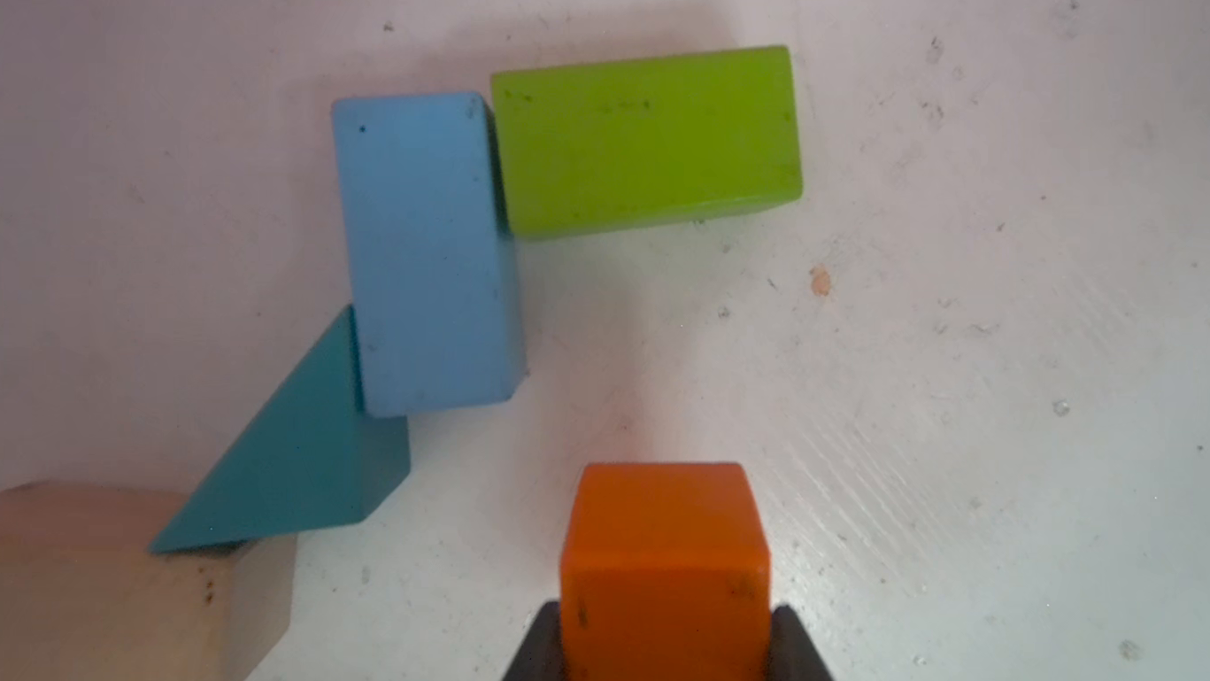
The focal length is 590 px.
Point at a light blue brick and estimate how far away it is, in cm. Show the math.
Location: (434, 275)
Opposite edges: (348, 259), (510, 241)
Span in the image = √((510 - 348)² + (259 - 241)²) = 163 px
Real span ≈ 3.0 cm
Distance = focal length · real span / span in the image = 590 · 3.0 / 163 = 10.9 cm
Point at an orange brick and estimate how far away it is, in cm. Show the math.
Location: (664, 556)
Opposite edges: (565, 653), (766, 653)
Span in the image = 766 - 565 = 201 px
Real span ≈ 2.6 cm
Distance = focal length · real span / span in the image = 590 · 2.6 / 201 = 7.6 cm
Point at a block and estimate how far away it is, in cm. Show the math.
Location: (634, 143)
Opposite edges: (500, 157), (796, 128)
Span in the image = √((796 - 500)² + (157 - 128)²) = 297 px
Real span ≈ 5.8 cm
Distance = focal length · real span / span in the image = 590 · 5.8 / 297 = 11.5 cm
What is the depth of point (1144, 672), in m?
0.167
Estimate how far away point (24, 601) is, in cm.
10.9
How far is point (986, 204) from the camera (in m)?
0.154
